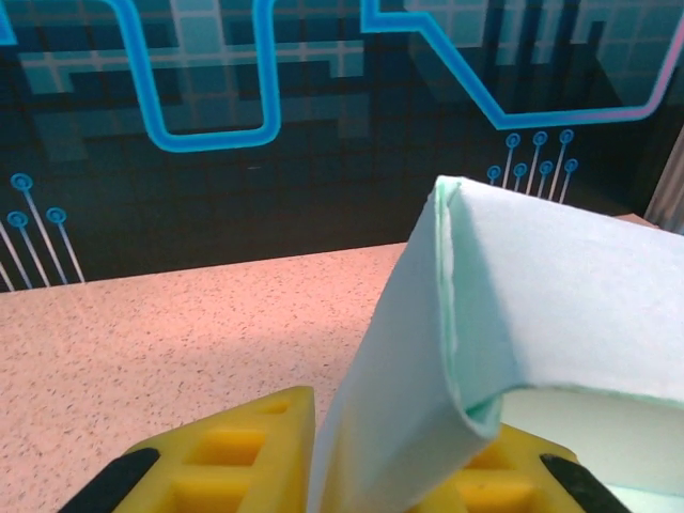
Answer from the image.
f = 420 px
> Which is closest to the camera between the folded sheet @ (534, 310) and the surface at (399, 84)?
the folded sheet @ (534, 310)
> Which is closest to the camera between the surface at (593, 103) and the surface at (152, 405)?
the surface at (152, 405)
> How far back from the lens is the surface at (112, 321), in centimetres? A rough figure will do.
42 cm
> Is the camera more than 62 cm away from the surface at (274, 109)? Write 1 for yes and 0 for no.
0
